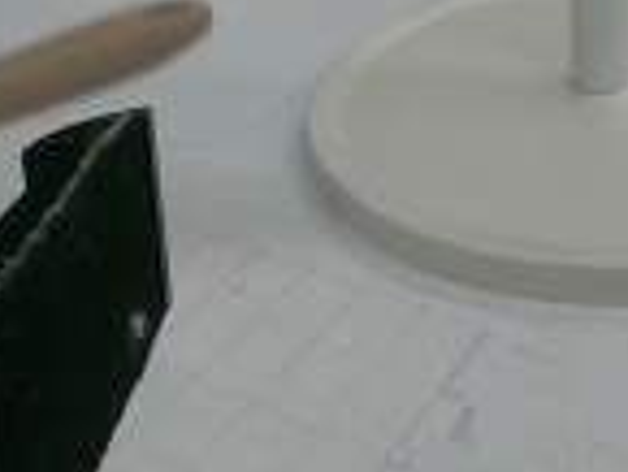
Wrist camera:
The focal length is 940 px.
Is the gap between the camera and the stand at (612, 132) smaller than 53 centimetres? Yes
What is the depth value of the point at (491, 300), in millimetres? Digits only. 254
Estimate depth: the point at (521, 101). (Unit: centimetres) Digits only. 31.5
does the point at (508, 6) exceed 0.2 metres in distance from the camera Yes
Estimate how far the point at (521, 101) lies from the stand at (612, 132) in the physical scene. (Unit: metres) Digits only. 0.037
